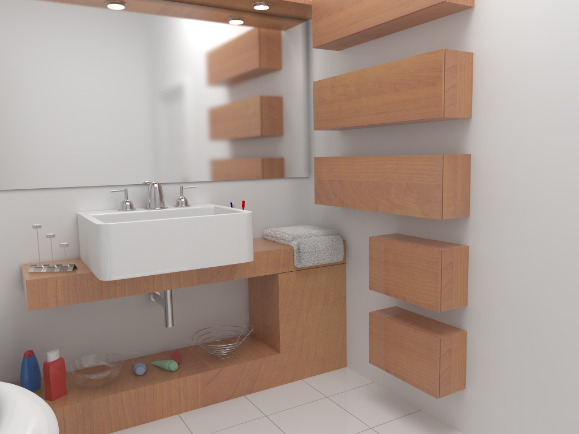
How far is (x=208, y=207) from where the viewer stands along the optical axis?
2510 millimetres

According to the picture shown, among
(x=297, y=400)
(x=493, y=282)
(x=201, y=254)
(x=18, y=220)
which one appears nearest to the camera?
(x=493, y=282)

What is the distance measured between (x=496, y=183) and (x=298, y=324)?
123cm

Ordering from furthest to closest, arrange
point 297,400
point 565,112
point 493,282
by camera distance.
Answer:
point 297,400, point 493,282, point 565,112

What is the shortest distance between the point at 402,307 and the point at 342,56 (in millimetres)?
1306

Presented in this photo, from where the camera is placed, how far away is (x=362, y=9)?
2183 millimetres

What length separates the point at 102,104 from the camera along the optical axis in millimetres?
2335

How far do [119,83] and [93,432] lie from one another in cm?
156

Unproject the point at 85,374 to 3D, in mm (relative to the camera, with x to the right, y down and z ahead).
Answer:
(-935, 722, 2300)

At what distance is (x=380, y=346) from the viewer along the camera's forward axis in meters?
2.25

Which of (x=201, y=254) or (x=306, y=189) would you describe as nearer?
(x=201, y=254)

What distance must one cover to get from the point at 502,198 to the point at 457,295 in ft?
1.38

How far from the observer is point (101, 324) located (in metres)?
2.43

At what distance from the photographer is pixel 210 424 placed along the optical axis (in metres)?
2.20

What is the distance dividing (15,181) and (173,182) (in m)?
0.70

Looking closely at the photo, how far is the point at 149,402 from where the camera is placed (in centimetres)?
222

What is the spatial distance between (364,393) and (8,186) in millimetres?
1896

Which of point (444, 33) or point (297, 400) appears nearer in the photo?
point (444, 33)

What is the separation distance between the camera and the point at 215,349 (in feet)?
8.58

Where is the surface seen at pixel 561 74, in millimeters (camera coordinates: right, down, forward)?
(876, -460, 1614)

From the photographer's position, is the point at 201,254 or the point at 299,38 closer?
the point at 201,254

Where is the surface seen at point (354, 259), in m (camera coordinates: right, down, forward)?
(0.34, 0.22, 2.64)

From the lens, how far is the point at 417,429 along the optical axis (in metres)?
2.13
